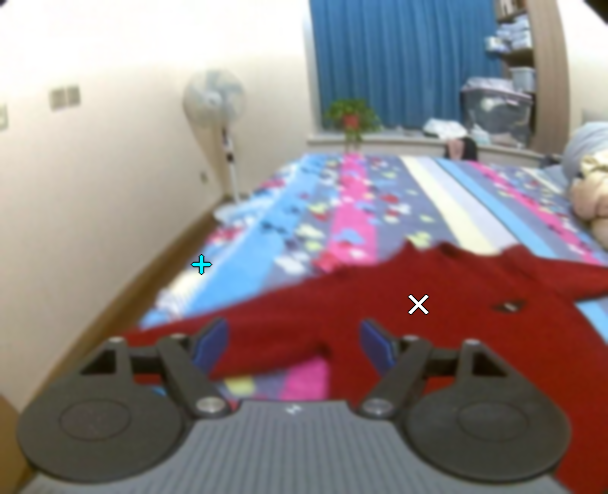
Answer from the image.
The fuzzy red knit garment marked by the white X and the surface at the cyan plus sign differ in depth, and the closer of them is the fuzzy red knit garment marked by the white X.
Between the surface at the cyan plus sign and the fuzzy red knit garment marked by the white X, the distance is 16.4 inches.
